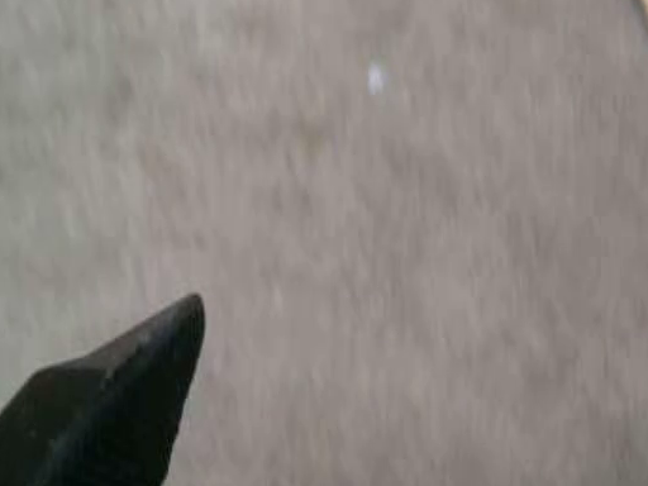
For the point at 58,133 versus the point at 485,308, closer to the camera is the point at 485,308.
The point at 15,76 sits 0.383 meters from the camera.
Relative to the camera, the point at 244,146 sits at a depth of 0.355 meters.
